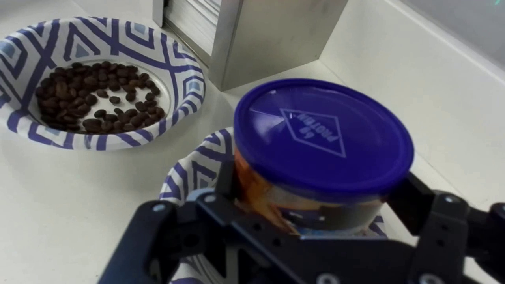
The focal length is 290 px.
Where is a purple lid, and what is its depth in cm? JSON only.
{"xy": [323, 141], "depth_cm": 12.9}
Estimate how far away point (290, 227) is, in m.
0.125
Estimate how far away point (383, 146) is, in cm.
12.9
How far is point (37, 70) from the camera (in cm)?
23.1
